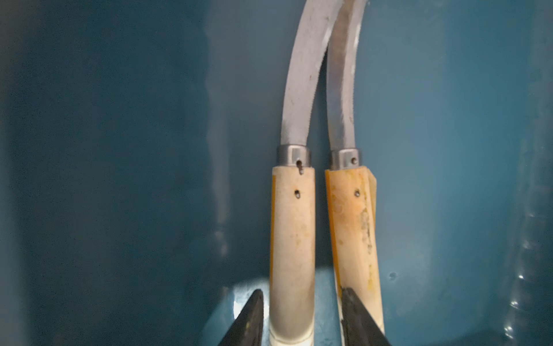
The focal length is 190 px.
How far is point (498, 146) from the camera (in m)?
0.131
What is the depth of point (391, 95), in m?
0.115
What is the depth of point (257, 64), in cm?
9.4
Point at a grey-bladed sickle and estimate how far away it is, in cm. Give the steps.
Pixel: (319, 15)
Edges: (289, 66), (318, 74)
Span in pixels = sqrt((318 - 289)**2 + (74 - 66)**2) = 30 px
Physical span ~ 1.3 cm
Distance from the camera = focal length * physical span / span in pixels = 190 * 1.3 / 30 = 8.2 cm
